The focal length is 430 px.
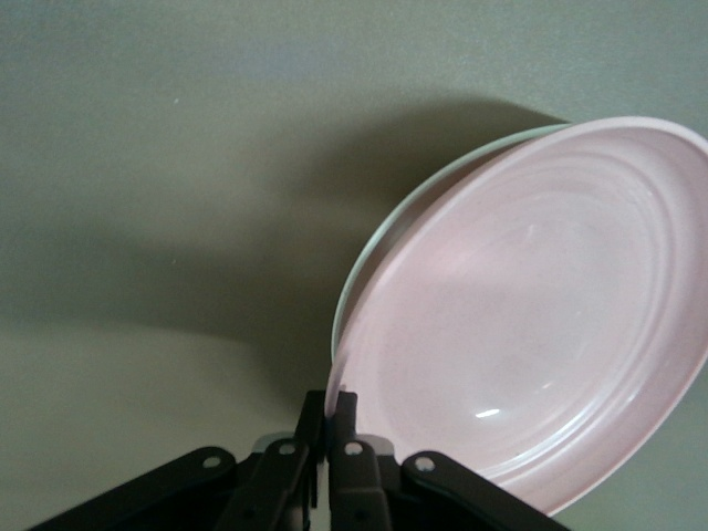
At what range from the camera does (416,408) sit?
189mm

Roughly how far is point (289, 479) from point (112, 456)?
7.10 inches

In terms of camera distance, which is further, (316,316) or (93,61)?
(316,316)

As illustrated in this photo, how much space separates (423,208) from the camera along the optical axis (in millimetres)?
166

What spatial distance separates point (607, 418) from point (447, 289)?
0.122 metres

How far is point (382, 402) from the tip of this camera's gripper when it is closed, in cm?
2.7

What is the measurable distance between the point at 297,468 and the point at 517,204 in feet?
0.384

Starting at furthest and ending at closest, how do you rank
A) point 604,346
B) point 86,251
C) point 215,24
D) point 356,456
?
1. point 604,346
2. point 86,251
3. point 215,24
4. point 356,456

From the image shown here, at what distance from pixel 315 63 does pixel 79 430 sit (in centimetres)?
21.6

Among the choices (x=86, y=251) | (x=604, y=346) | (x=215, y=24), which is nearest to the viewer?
(x=215, y=24)

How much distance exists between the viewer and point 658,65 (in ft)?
0.579

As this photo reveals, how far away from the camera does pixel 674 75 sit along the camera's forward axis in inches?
7.04

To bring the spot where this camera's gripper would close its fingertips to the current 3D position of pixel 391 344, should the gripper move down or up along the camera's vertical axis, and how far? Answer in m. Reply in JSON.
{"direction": "up", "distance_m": 0.033}

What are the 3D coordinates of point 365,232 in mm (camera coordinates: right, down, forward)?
(4, -17, 193)

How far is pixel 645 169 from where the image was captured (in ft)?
0.515

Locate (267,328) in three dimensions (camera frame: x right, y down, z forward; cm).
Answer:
(-4.4, 2.8, 20.8)

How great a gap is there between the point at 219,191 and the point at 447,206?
9.6 centimetres

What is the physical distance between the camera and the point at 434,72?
167 mm

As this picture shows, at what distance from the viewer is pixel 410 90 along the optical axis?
169mm

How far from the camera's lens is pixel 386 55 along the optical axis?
6.40 inches

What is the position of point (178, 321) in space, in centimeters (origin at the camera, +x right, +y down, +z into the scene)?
(-8.4, 2.4, 20.1)

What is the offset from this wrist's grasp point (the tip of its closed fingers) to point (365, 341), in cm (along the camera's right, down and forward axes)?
(1.3, -3.5, -0.1)

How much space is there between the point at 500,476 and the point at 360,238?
0.465 feet

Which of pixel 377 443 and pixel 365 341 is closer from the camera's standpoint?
pixel 377 443

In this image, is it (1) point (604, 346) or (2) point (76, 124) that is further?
(1) point (604, 346)

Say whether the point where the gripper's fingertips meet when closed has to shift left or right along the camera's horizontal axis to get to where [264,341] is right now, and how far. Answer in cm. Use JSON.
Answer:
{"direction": "left", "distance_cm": 3.5}

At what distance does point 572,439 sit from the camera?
0.715 feet
